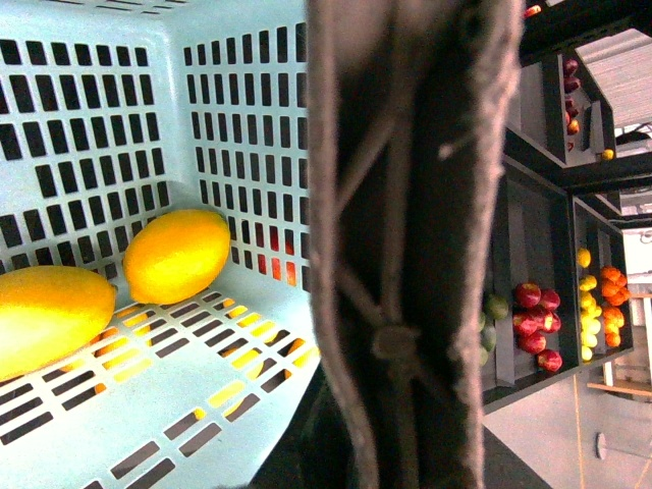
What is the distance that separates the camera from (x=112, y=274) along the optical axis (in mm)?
146

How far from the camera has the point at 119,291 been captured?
0.145m

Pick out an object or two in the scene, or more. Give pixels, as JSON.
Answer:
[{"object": "mango", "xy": [46, 318]}, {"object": "lemon", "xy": [176, 257]}]
